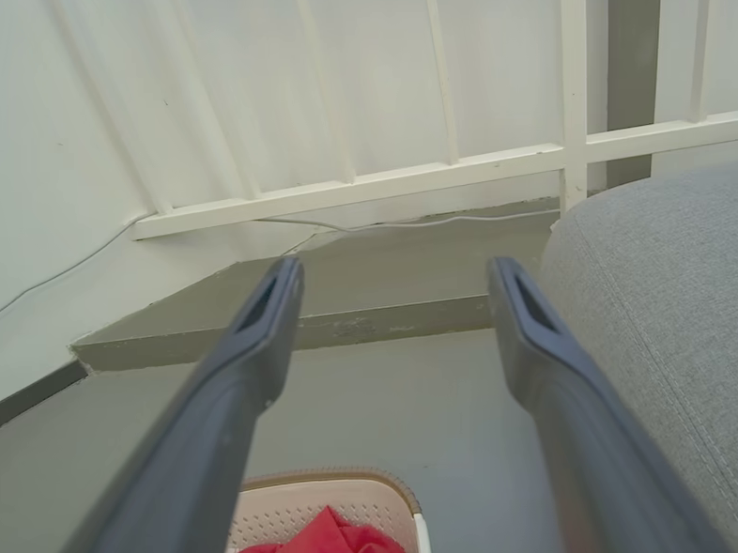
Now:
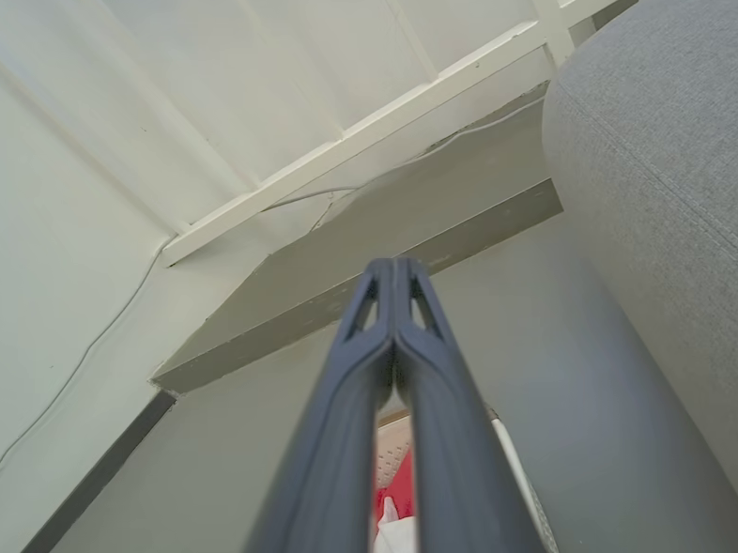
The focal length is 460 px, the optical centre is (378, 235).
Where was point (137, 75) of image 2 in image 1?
[180, 52]
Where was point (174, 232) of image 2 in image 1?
[154, 209]
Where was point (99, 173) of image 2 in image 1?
[105, 127]
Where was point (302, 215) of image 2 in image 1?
[283, 236]
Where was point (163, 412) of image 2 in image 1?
[70, 383]
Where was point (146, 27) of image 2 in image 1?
[206, 12]
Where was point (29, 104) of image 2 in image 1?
[66, 39]
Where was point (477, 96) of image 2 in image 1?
[484, 188]
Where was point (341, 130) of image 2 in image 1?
[353, 175]
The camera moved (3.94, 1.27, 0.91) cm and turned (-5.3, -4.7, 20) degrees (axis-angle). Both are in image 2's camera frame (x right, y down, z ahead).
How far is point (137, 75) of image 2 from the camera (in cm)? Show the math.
Match in image 1: (180, 52)
Lens distortion: small
Without the rotation = (180, 52) rotated by (5.3, 4.7, -20) degrees = (160, 83)
Disparity in x = 160 - 137 = 23 px
Pixels from centre = 160 - 378 = -218 px
Depth = (focal length * move right - pixels from centre * move ahead) / disparity = (460 * 3.94 - (-218) * 0.91) / 23 = (1812.4 - (-198.38)) / 23 = 2010.78 / 23 = 87.4 cm
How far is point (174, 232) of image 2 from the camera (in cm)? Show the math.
Match in image 1: (154, 209)
Lens distortion: small
Without the rotation = (154, 209) rotated by (5.3, 4.7, -20) degrees = (195, 238)
Disparity in x = 195 - 174 = 21 px
Pixels from centre = 195 - 378 = -183 px
Depth = (focal length * move right - pixels from centre * move ahead) / disparity = (460 * 3.94 - (-183) * 0.91) / 21 = (1812.4 - (-166.53)) / 21 = 1978.93 / 21 = 94.2 cm
